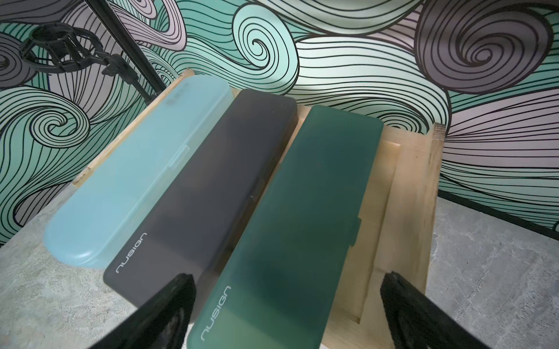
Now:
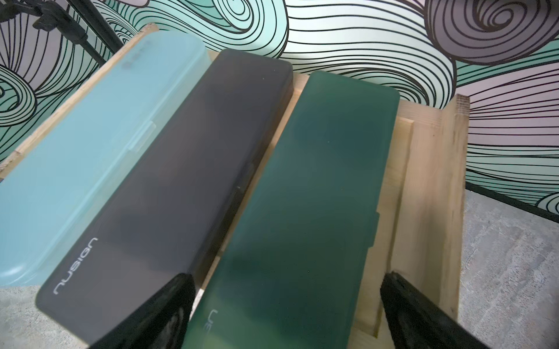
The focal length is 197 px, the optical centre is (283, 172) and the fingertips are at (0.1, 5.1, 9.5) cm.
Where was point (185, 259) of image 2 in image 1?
[207, 253]
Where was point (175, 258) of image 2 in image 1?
[201, 251]
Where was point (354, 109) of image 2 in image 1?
[346, 135]
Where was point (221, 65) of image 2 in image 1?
[239, 103]
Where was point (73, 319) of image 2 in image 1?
[130, 292]
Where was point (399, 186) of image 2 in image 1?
[385, 199]
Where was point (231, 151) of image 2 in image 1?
[246, 168]
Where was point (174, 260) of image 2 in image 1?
[200, 253]
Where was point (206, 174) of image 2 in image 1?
[226, 186]
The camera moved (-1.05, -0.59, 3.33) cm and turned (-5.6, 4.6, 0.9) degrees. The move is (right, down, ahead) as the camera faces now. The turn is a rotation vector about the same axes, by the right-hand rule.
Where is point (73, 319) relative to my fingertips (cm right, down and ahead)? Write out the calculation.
Match in image 1: (130, 292)
Lens distortion: small
Corrected for the turn = (130, 292) rotated by (5.6, -4.6, -0.9) degrees = (114, 276)
Parallax in y = 276 - 319 = -43 px
Pixels from centre = 276 - 172 = 104 px
Depth = (focal length * move down - pixels from centre * move ahead) / parallax = (197 * (-0.59) - 104 * 3.33) / (-43) = (-116.23 - 346.32) / (-43) = -462.55 / (-43) = 10.8 cm
Right of the camera ~ -11.6 cm
Down from the camera ~ 7.6 cm
From the fingertips = (right, down, depth) - fingertips = (-11.6, 7.6, 10.8) - (0.1, 5.1, 9.5) = (-11.7, 2.5, 1.3) cm
Between the fingers? no
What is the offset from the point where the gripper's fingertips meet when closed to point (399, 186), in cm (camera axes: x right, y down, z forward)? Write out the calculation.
Match in image 1: (385, 199)
Lens distortion: small
Corrected for the turn = (385, 199) rotated by (5.6, -4.6, -0.9) degrees = (365, 178)
Parallax in x = 365 - 399 = -34 px
Pixels from centre = 365 - 283 = 82 px
Depth = (focal length * move right - pixels from centre * move ahead) / parallax = (197 * (-1.05) - 82 * 3.33) / (-34) = (-206.85 - 273.06) / (-34) = -479.91 / (-34) = 14.1 cm
Right of the camera = (x - centre x) * depth / focal length = (399 - 283) * 14.1 / 197 = 8.3 cm
Down from the camera = (y - centre y) * depth / focal length = (186 - 172) * 14.1 / 197 = 1.0 cm
From the fingertips = (right, down, depth) - fingertips = (8.3, 1.0, 14.1) - (0.1, 5.1, 9.5) = (8.2, -4.1, 4.6) cm
Between the fingers? no
